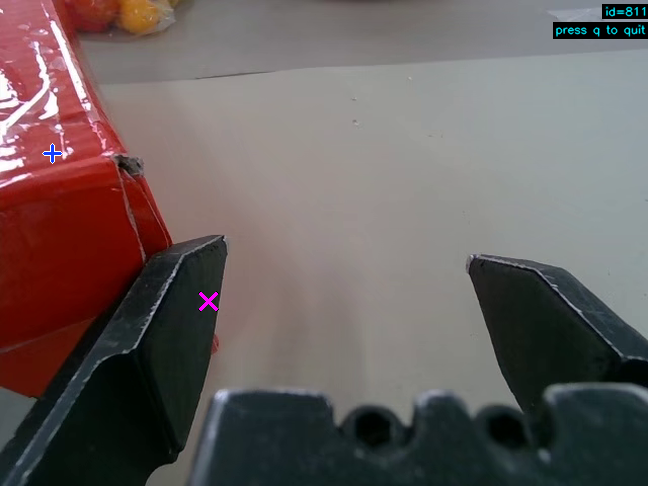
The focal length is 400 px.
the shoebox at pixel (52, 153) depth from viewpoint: 70 millimeters
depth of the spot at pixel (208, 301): 85 millimeters
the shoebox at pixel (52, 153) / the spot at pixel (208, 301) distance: 40 millimeters
